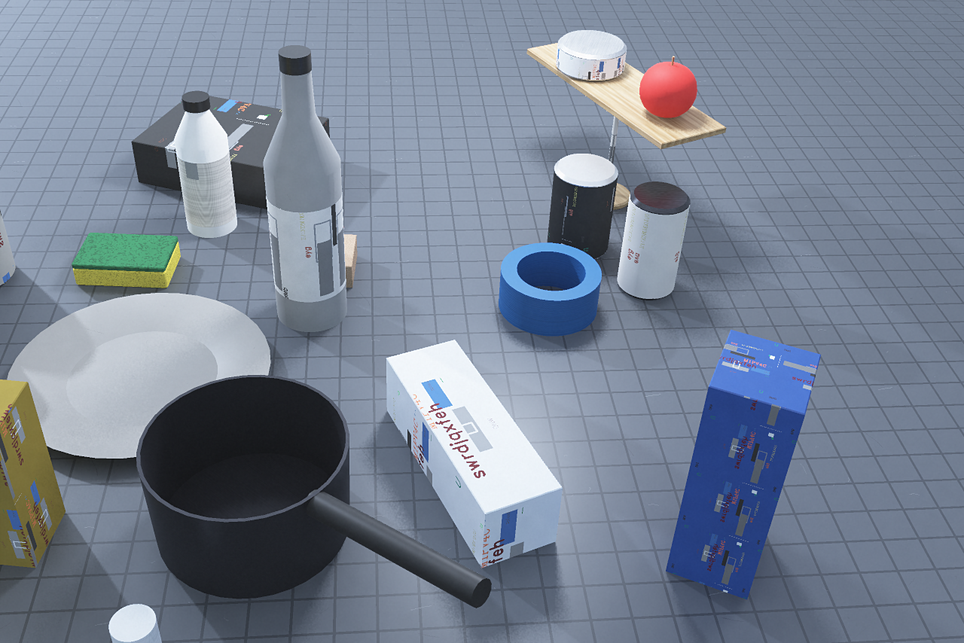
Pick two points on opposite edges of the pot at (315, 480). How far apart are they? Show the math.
Real size ~ 15.8 cm
Opposite edges: (311, 578), (319, 391)
Size in the image = sqrt((319 - 311)**2 + (578 - 391)**2) = 187 px
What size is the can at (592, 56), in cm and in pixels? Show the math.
Real size ~ 8.2 cm
Opposite edges: (556, 53), (624, 59)
Size in the image = sqrt((624 - 556)**2 + (59 - 53)**2) = 68 px
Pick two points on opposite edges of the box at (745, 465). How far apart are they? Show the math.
Real size ~ 6.9 cm
Opposite edges: (694, 451), (785, 477)
Size in the image = sqrt((785 - 694)**2 + (477 - 451)**2) = 95 px
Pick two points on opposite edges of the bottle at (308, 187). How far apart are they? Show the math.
Real size ~ 7.4 cm
Opposite edges: (266, 191), (341, 185)
Size in the image = sqrt((341 - 266)**2 + (191 - 185)**2) = 75 px
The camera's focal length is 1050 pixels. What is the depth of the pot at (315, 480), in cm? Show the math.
Depth = focal length * real size / size in the image = 1050 * 15.8 / 187 = 88.7 cm
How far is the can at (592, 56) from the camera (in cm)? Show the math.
Depth = focal length * real size / size in the image = 1050 * 8.2 / 68 = 126.6 cm
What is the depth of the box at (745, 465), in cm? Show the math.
Depth = focal length * real size / size in the image = 1050 * 6.9 / 95 = 76.3 cm
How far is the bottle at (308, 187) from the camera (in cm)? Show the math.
Depth = focal length * real size / size in the image = 1050 * 7.4 / 75 = 103.6 cm
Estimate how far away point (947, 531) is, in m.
0.94
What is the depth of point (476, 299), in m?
1.19
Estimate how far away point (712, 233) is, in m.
1.32
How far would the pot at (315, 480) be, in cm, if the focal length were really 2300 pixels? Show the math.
Depth = focal length * real size / size in the image = 2300 * 15.8 / 187 = 194.3 cm
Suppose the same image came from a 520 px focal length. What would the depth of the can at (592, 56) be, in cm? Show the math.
Depth = focal length * real size / size in the image = 520 * 8.2 / 68 = 62.7 cm
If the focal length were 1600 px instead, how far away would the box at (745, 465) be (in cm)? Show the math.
Depth = focal length * real size / size in the image = 1600 * 6.9 / 95 = 116.2 cm
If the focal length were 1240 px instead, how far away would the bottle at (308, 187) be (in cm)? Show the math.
Depth = focal length * real size / size in the image = 1240 * 7.4 / 75 = 122.3 cm
